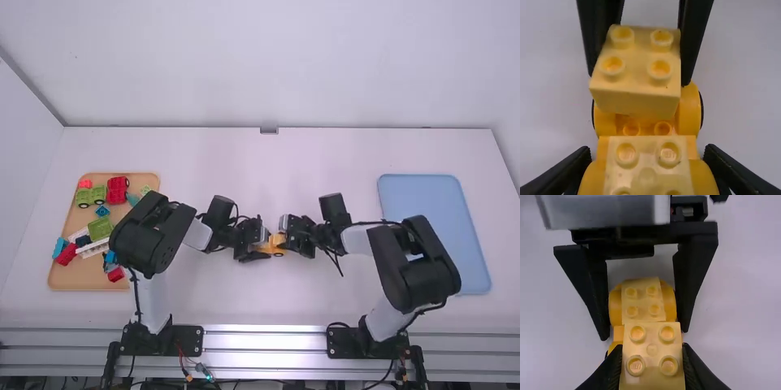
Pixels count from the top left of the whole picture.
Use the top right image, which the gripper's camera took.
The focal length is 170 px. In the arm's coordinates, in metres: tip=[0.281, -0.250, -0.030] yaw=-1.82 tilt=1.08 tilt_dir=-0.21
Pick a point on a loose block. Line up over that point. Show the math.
Loose block: pixel (636, 83)
Going straight down, the gripper lands at: (647, 154)
Error right in the picture ≈ -0.001 m
Error up in the picture ≈ 0.012 m
Picture right, in the arm's axes = (cos(yaw), sin(yaw)) = (cos(-1.82), sin(-1.82)) = (-0.247, -0.969)
Picture up, in the arm's axes = (-sin(yaw), cos(yaw)) = (0.969, -0.247)
Move = error right * picture right + error up * picture up = -0.001 * (-0.247, -0.969) + 0.012 * (0.969, -0.247) = (0.012, -0.002) m
Goal = tip + move = (0.281, -0.250) + (0.012, -0.002) = (0.293, -0.252) m
Distance to move = sqrt(0.012^2 + (-0.002)^2) = 0.012 m
Already lined up (within 0.02 m)? 0.012 < 0.02, so yes
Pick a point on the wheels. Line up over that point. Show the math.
Wheels: pixel (691, 111)
Going straight down, the gripper lands at: (647, 154)
Error right in the picture ≈ 0.023 m
Error up in the picture ≈ 0.013 m
Picture right, in the arm's axes = (cos(yaw), sin(yaw)) = (cos(-1.82), sin(-1.82)) = (-0.247, -0.969)
Picture up, in the arm's axes = (-sin(yaw), cos(yaw)) = (0.969, -0.247)
Move = error right * picture right + error up * picture up = 0.023 * (-0.247, -0.969) + 0.013 * (0.969, -0.247) = (0.007, -0.025) m
Goal = tip + move = (0.281, -0.250) + (0.007, -0.025) = (0.288, -0.275) m
Distance to move = sqrt(0.007^2 + (-0.025)^2) = 0.026 m
Already lined up (within 0.02 m)? 0.026 >= 0.02, so no
